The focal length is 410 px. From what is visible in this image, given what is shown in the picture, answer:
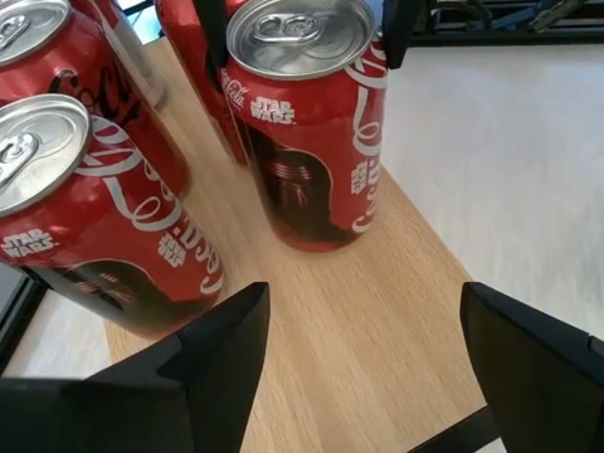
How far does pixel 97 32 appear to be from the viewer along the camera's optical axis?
0.200 m

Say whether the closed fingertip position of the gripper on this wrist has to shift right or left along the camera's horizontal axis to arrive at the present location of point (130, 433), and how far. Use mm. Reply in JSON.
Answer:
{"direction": "left", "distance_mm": 34}

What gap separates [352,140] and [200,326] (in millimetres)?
103

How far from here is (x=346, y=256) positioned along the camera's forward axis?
234 millimetres

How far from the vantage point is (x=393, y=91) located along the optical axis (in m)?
0.503

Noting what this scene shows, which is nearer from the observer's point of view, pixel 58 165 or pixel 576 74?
pixel 58 165

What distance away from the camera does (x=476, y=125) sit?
45.3 cm

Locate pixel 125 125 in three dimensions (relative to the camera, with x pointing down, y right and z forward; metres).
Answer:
(-0.054, -0.093, 0.218)

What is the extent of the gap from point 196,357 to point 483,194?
1.306ft

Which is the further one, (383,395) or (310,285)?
(310,285)

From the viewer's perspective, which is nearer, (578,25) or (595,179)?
(595,179)

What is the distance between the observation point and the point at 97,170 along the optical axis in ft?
0.454

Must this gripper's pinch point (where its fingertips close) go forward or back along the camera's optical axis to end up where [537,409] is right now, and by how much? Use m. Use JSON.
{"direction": "back", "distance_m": 0.041}

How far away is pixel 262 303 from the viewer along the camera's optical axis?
9.8 cm

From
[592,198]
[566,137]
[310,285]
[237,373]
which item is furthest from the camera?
[566,137]

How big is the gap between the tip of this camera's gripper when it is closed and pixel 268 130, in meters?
0.075

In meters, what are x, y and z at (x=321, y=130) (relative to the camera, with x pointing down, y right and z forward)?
(-0.035, 0.007, 0.148)

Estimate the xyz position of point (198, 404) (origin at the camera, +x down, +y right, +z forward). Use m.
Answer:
(0.029, -0.017, 0.066)

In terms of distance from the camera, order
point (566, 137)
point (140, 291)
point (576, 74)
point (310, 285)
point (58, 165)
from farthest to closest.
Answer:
point (576, 74)
point (566, 137)
point (310, 285)
point (140, 291)
point (58, 165)

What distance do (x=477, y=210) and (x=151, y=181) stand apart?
1.087 ft

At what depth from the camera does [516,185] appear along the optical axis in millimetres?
404

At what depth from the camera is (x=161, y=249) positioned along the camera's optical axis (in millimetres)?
172

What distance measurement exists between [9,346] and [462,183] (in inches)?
19.05

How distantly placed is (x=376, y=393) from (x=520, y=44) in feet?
1.634

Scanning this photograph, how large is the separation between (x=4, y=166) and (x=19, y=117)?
0.96 inches

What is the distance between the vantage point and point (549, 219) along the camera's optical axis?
37.9cm

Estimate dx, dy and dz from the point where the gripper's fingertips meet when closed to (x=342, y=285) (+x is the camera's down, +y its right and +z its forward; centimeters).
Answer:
(1.2, 0.9, 11.6)
